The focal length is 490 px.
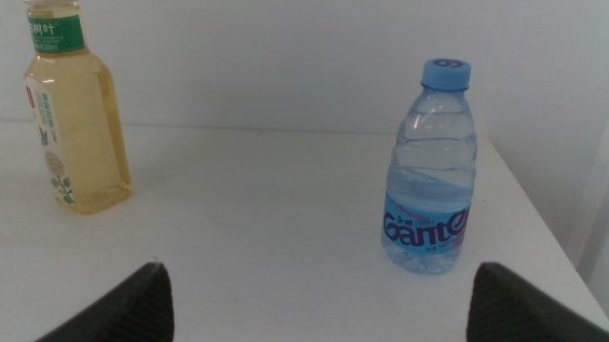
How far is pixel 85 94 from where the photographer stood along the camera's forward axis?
40.4 cm

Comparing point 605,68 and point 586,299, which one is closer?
point 586,299

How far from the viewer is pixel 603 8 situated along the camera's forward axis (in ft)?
1.840

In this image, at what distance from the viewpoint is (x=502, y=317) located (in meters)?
0.103

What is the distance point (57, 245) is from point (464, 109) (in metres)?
0.341

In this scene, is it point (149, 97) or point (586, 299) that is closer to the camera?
point (586, 299)

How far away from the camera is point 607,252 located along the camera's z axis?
0.620 m

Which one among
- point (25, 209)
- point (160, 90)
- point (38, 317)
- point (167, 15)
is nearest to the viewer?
point (38, 317)

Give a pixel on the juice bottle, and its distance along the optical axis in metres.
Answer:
[72,117], 0.403 metres

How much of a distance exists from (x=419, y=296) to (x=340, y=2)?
34.9cm

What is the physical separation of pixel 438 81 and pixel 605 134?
1.362 ft

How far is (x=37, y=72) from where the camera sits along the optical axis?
1.263 feet

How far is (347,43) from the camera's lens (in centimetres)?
58.6

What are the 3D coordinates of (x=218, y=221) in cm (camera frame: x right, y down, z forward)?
(-7.9, 4.7, 44.7)

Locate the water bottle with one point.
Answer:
(431, 175)

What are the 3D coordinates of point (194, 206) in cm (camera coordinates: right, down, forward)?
(-10.6, 3.4, 46.8)

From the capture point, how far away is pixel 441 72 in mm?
332

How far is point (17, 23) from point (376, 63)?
0.436 metres

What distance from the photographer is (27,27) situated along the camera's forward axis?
1.916ft
